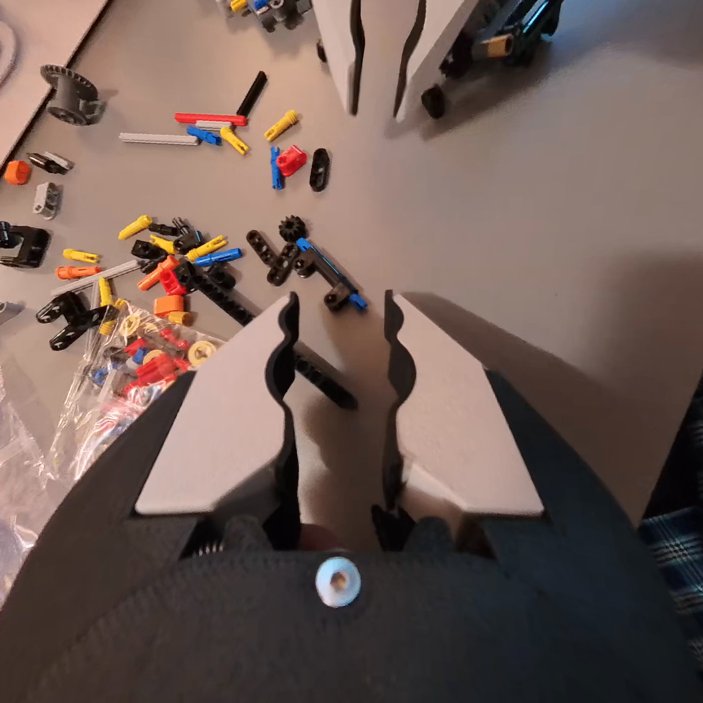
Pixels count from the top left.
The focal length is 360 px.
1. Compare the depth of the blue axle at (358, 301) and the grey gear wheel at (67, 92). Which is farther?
The grey gear wheel.
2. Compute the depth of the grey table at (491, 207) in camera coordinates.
0.161m.
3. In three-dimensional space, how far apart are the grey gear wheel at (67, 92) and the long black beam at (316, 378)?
0.237m.
